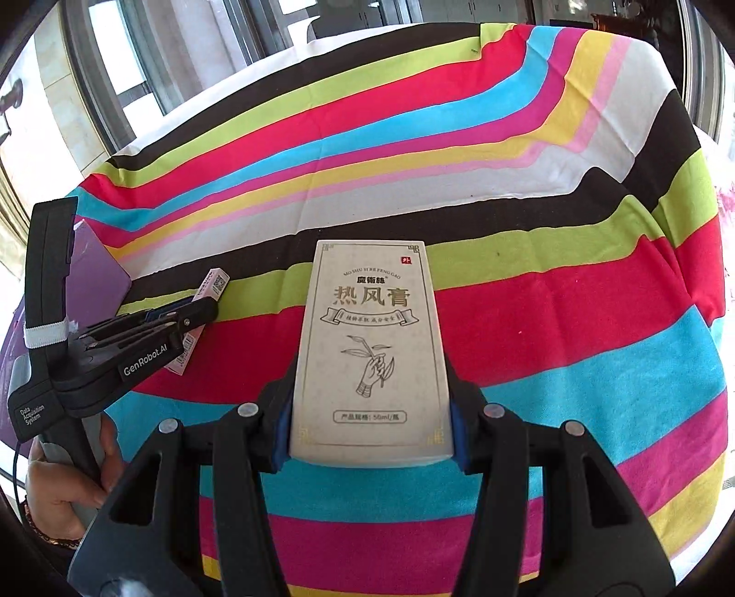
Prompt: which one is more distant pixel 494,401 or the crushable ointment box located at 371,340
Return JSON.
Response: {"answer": "pixel 494,401"}

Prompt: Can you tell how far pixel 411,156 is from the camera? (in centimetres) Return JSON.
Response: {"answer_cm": 30.1}

